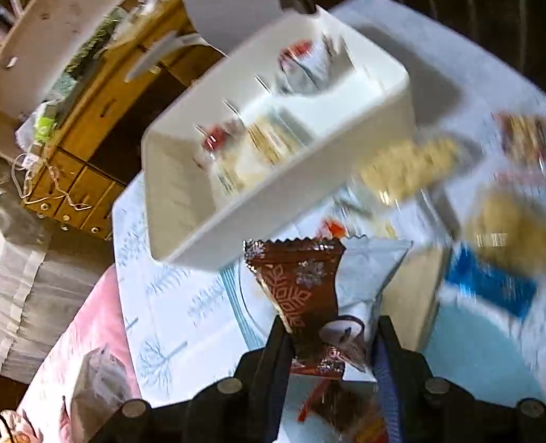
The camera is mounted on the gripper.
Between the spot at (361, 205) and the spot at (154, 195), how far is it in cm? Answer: Approx. 26.2 cm
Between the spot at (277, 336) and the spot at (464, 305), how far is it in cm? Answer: Approx. 21.6 cm
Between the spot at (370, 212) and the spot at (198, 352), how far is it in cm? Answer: Approx. 27.0 cm
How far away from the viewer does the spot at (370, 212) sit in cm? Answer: Approx. 31.1 cm
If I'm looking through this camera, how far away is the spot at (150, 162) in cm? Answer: Approx. 44.5 cm
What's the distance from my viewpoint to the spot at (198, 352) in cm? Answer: Approx. 38.2 cm
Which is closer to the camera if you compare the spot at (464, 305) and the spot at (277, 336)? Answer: The spot at (277, 336)
